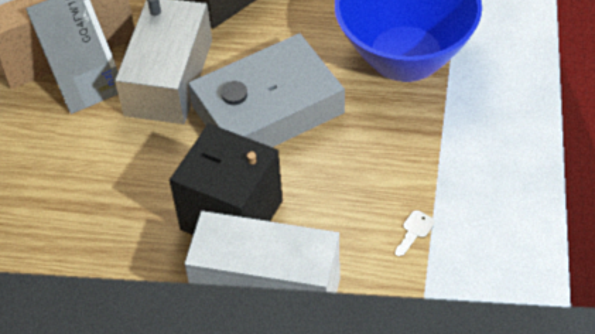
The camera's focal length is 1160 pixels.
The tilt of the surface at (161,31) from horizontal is 0 deg.
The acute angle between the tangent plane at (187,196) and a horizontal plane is 90 deg.
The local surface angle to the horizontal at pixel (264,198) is 90 deg.
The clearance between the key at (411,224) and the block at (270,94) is 0.13 m.
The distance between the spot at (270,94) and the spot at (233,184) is 0.13 m.
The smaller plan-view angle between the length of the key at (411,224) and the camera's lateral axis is 55 deg.
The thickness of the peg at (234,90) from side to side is 0.02 m.
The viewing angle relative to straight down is 37 deg.
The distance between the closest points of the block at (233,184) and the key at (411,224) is 0.11 m.
